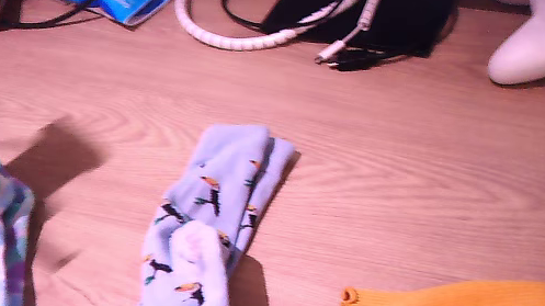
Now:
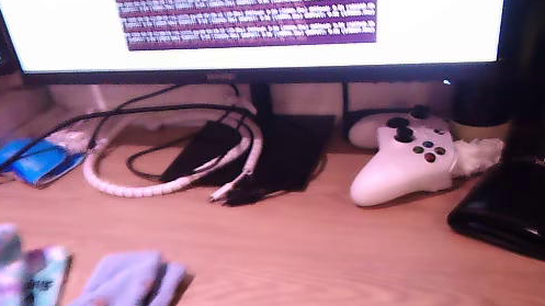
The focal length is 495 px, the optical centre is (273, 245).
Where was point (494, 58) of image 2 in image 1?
out of view
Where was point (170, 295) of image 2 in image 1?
[277, 175]
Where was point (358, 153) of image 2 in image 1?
[498, 10]
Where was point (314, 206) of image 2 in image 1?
[440, 78]
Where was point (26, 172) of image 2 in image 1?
[115, 9]
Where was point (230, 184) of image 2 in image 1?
[342, 42]
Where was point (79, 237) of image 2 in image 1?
[176, 95]
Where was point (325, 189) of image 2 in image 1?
[454, 56]
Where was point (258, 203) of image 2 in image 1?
[373, 69]
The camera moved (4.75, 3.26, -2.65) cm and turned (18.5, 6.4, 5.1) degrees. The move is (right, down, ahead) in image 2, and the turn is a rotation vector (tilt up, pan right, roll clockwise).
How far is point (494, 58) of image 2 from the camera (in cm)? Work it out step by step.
Same point in image 1: out of view, so can't triangulate
Depth by eye ≈ 43.7 cm
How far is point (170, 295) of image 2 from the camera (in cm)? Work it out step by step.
Same point in image 1: (277, 175)
Lens distortion: small
With the camera's turn undone = (277, 175) rotated by (-18.5, -6.4, -5.1) degrees = (222, 339)
Disparity in x = 222 - 170 = 52 px
Pixels from centre = 222 - 273 = -51 px
Depth = (focal length · move right - pixels from centre · move ahead) / disparity = (495 · 4.75 - (-51) · (-2.65)) / 52 = (2351.25 - 135.15) / 52 = 2216.1 / 52 = 42.6 cm
